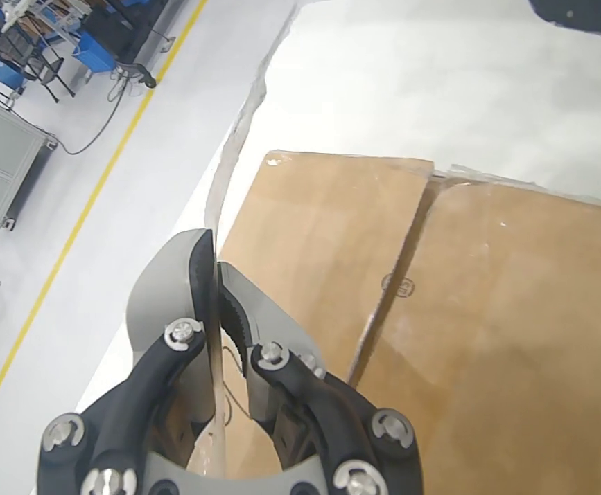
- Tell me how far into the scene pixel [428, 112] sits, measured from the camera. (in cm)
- 39.1 centimeters
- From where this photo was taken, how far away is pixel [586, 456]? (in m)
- 0.126 meters
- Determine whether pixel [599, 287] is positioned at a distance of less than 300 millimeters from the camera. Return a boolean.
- true
